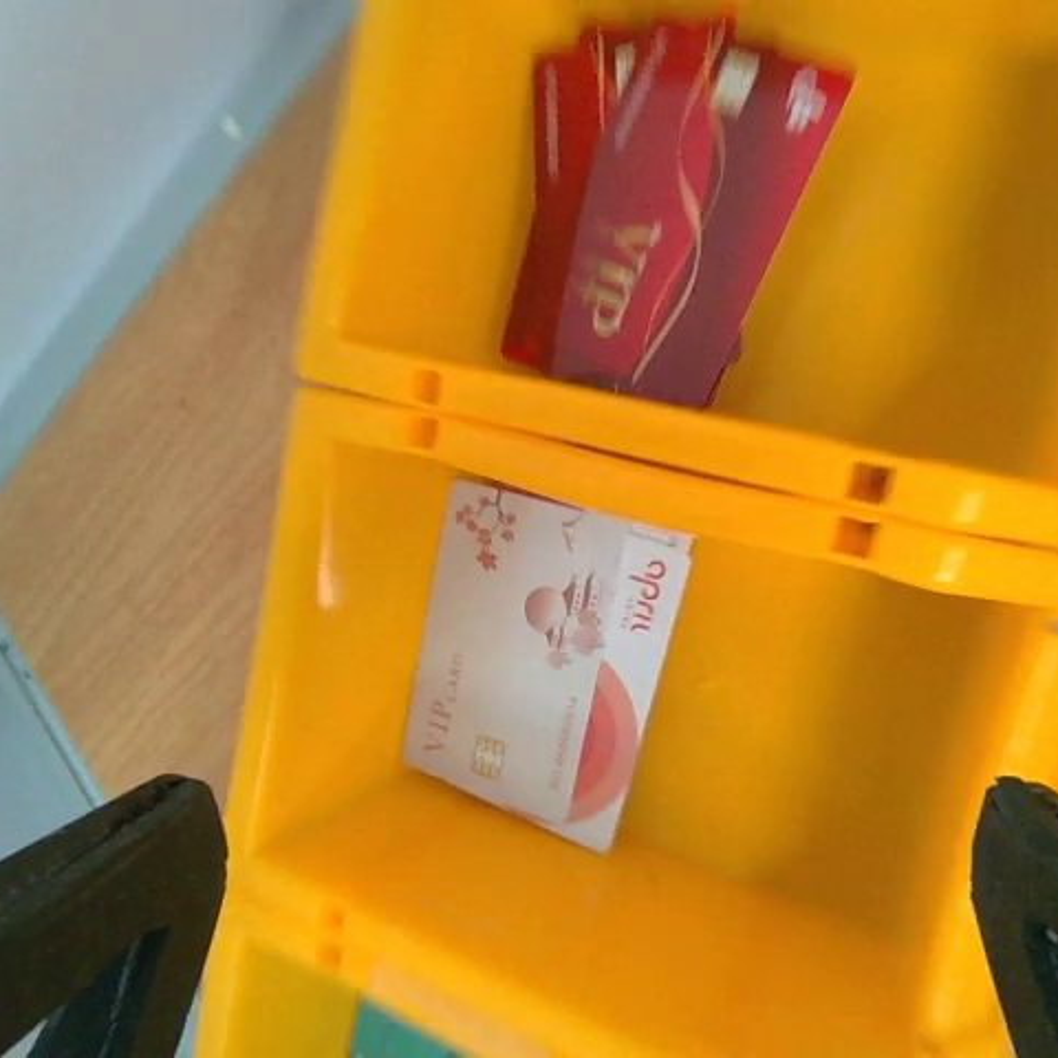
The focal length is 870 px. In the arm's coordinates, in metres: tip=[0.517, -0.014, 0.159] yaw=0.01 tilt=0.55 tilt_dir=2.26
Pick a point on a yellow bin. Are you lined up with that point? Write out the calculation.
Yellow bin: pixel (990, 309)
Going straight down, the gripper lands at: (794, 639)
Offset right in the image ~ 0.046 m
Offset up in the image ~ 0.082 m
Image right, in the arm's axes = (cos(yaw), sin(yaw)) = (cos(0.01), sin(0.01)) = (1.000, 0.010)
Image up, in the arm's axes = (-sin(yaw), cos(yaw)) = (-0.010, 1.000)
Move = offset right * image right + offset up * image up = 0.046 * (1.000, 0.010) + 0.082 * (-0.010, 1.000) = (0.045, 0.082) m
Goal = tip + move = (0.517, -0.014) + (0.045, 0.082) = (0.562, 0.068) m
Distance to move = sqrt(0.045**2 + 0.082**2) = 0.094 m
Lined up (within 0.02 m)? 0.094 >= 0.02, so no
